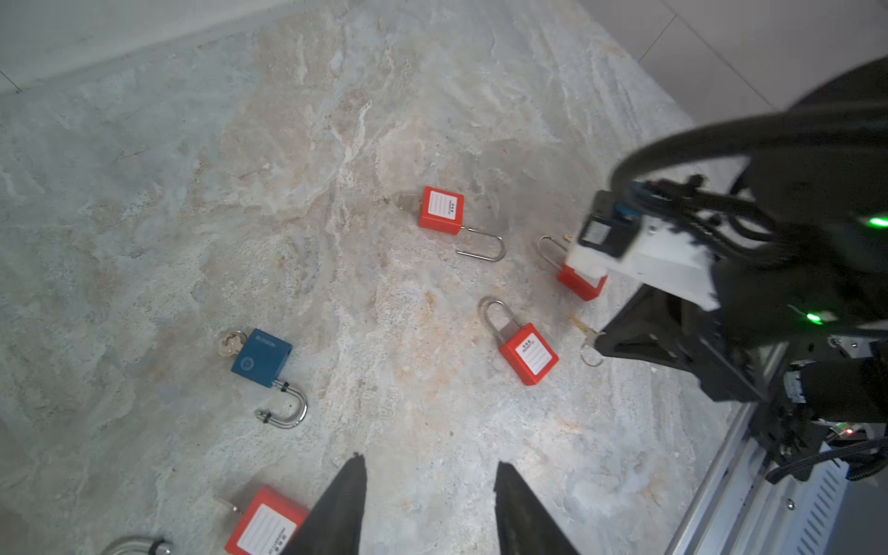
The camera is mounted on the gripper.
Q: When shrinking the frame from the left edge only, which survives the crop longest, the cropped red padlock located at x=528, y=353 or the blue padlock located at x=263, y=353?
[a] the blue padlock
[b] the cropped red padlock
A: [b]
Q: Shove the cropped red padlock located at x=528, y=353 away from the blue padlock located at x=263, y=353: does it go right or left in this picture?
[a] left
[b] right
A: [b]
